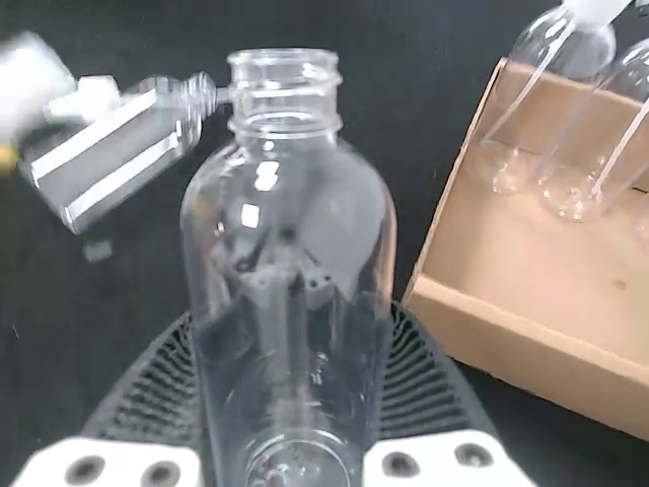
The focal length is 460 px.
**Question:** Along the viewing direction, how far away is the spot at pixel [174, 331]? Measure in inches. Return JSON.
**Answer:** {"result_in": 5.3}

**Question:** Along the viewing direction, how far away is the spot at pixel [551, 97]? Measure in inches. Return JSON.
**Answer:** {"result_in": 9.4}

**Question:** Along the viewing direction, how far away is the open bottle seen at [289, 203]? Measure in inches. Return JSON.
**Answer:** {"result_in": 4.7}

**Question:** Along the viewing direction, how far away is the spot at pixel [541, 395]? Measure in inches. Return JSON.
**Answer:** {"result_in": 8.2}

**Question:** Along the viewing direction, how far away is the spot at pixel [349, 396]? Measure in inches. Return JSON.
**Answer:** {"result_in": 5.1}

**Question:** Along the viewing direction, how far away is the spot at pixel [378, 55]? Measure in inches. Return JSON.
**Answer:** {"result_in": 12.4}

